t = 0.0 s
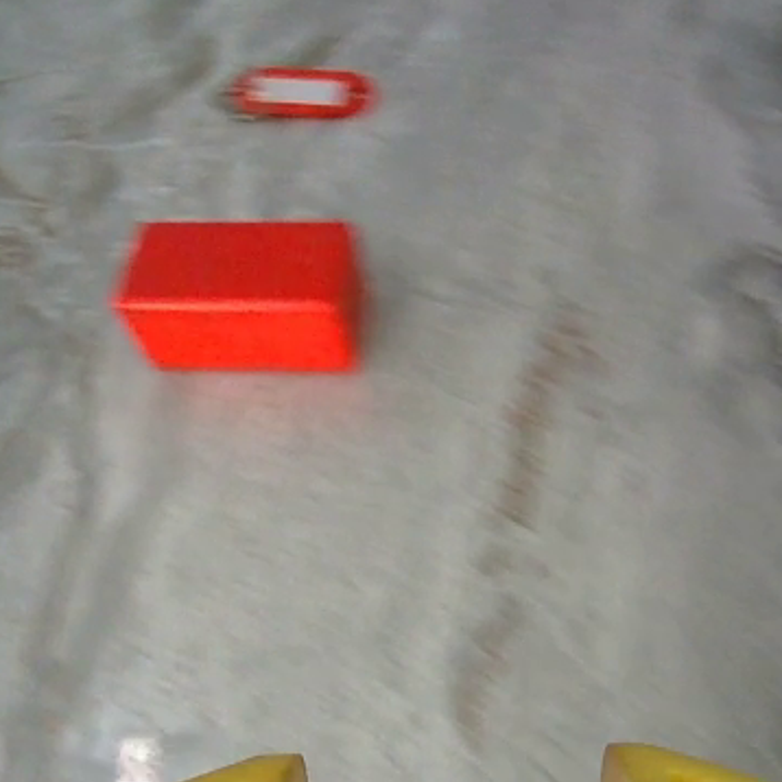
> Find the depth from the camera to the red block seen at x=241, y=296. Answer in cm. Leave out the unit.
21.6
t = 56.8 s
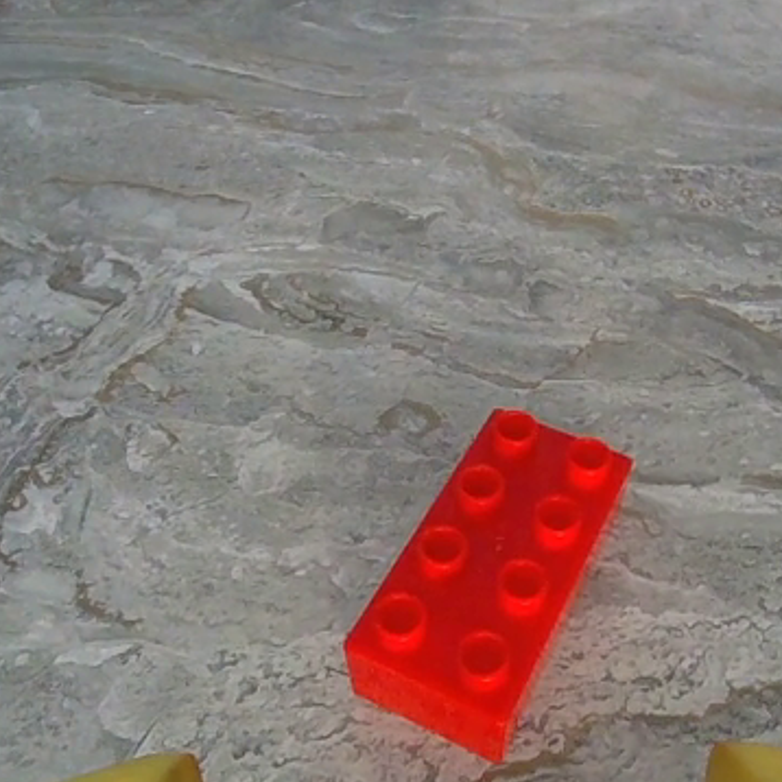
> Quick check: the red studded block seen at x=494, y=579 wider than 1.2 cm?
Yes
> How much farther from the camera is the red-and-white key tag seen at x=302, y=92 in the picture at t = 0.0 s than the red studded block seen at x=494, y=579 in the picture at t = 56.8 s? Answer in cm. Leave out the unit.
13.9
